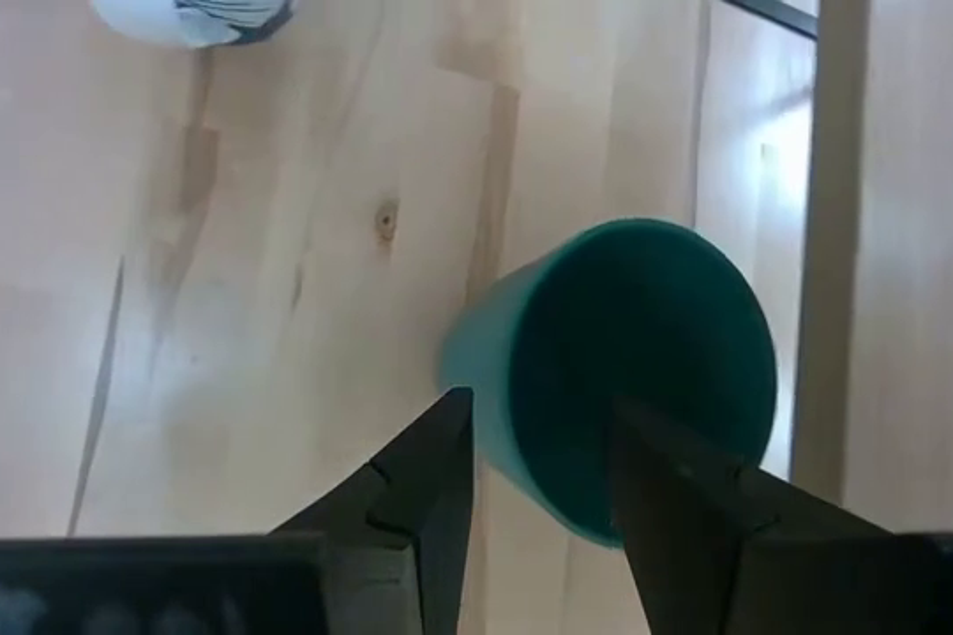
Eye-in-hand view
The gripper must shift which way to line up with the dark green cup seen at 639,378, left or right?
[A] left [B] right
[B] right
How far should the end effector advance along its axis to be level with the dark green cup seen at 639,378?
[A] 7.5 cm [B] 4.7 cm
[A] 7.5 cm
